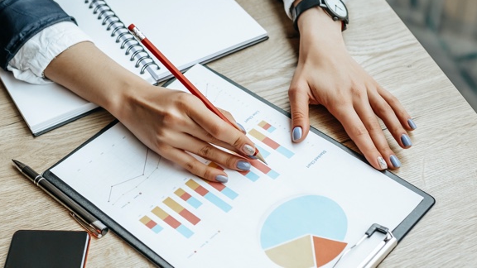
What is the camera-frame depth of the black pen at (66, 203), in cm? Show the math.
Edge pixels: (11, 160), (105, 235)
True span across the line of sight ≈ 14.9 cm
Span in pixels = sqrt((105 - 11)^2 + (235 - 160)^2) = 120 px
Focal length ≈ 580 px
Depth = focal length * true span / span in pixels = 580 * 14.9 / 120 = 72.0 cm
